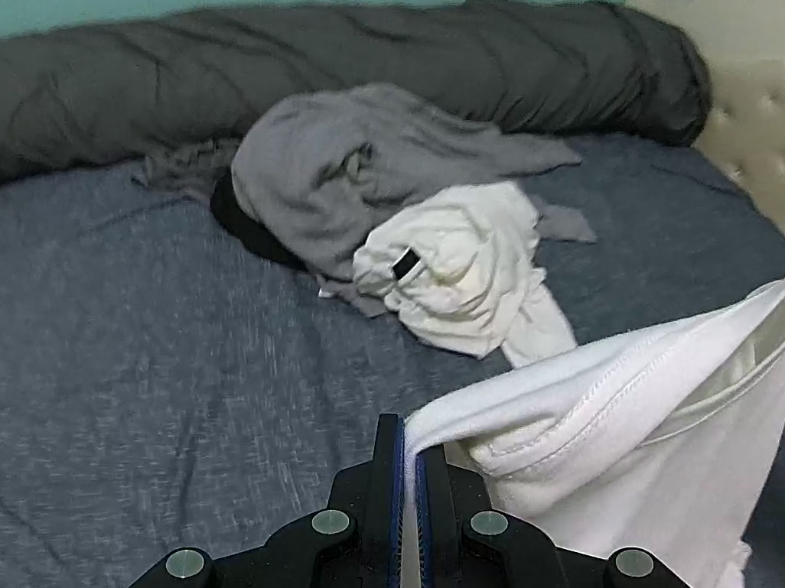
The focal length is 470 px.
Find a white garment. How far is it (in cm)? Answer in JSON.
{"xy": [473, 297], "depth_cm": 51.7}
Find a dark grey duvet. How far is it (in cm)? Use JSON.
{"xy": [49, 383], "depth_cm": 39.8}
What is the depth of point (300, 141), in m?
0.533
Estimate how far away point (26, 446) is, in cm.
34.6
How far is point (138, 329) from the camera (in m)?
0.468
